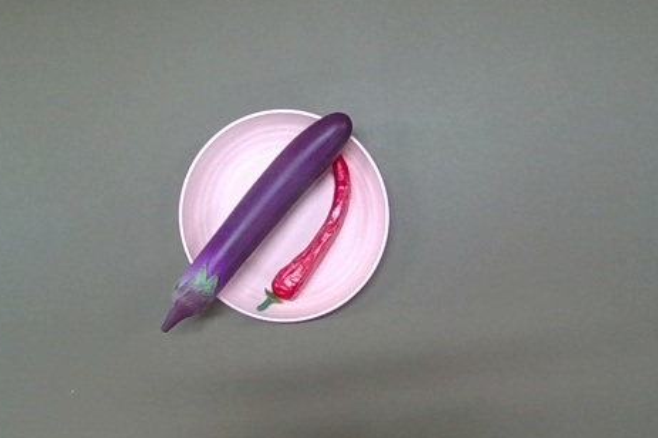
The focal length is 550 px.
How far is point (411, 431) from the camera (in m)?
0.554
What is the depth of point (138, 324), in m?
0.552
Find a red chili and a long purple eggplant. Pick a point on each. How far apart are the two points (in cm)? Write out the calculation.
Red chili: pixel (290, 279), depth ≈ 51.8 cm
Long purple eggplant: pixel (303, 161), depth ≈ 46.9 cm
Gap across the image ≈ 10.1 cm
Depth gap = 51.8 - 46.9 = 4.9 cm
Total distance = √(gap across the image² + depth gap²) = √(10.1² + 4.9²) = 11.2 cm
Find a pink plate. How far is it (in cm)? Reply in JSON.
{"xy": [239, 151], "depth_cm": 52.3}
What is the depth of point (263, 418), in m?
0.557
